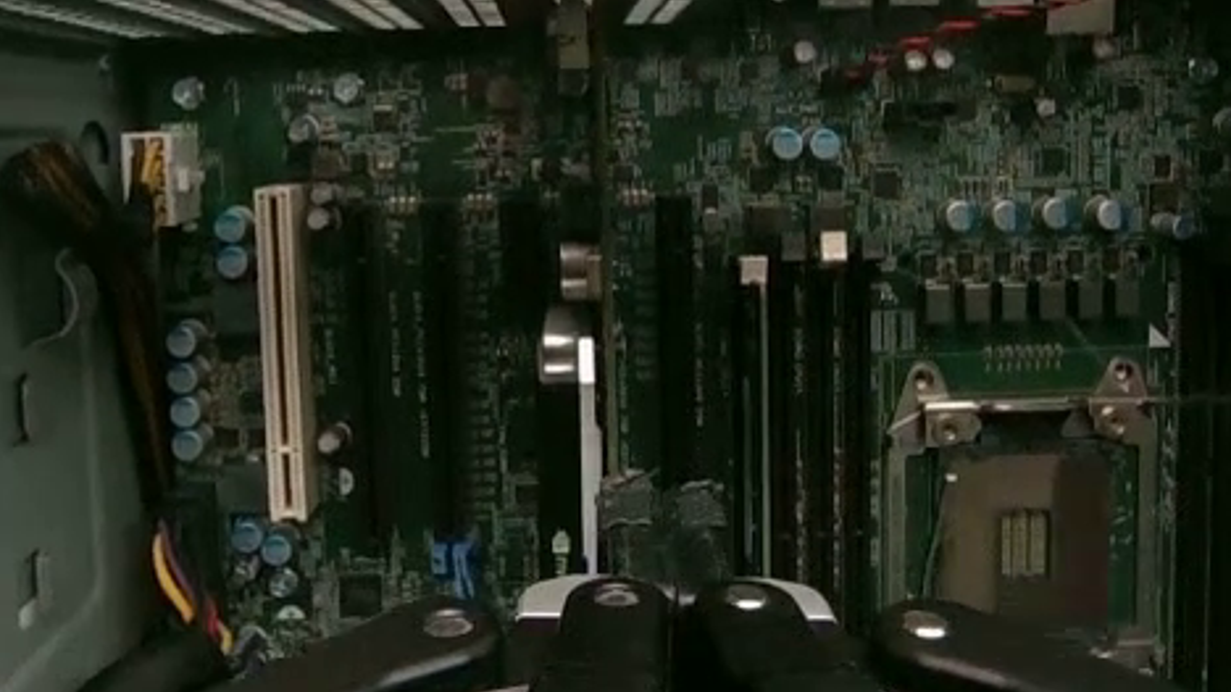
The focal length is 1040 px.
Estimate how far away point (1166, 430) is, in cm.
28.5
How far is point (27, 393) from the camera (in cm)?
21.7
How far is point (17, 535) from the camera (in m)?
0.213
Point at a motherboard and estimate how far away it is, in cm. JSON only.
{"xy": [787, 285], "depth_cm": 26.9}
